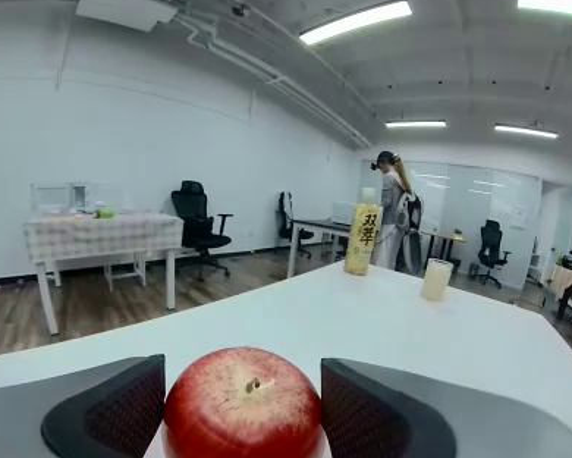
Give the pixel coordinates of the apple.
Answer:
(244,423)

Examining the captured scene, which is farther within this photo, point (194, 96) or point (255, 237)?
point (255, 237)

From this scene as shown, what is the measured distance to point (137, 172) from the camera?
6.772ft

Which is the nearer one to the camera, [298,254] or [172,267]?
[172,267]

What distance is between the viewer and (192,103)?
2.440 metres

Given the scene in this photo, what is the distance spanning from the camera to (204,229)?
2.534 m

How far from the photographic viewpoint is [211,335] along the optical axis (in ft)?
0.686

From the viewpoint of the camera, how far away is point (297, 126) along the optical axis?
4.016 metres

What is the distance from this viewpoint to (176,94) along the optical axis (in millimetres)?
2256

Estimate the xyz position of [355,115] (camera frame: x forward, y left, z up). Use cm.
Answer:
(524.9, -176.5, 277.3)

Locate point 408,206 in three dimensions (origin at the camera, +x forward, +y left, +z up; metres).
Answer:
(2.065, -1.168, 0.227)

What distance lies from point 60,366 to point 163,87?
2945 mm

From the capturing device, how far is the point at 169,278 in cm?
153.6

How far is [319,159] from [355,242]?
447.7 centimetres

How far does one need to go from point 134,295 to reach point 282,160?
3.138 meters

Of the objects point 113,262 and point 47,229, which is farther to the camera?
point 113,262

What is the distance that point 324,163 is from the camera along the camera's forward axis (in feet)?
16.062

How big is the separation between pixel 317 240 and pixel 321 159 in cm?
176.6
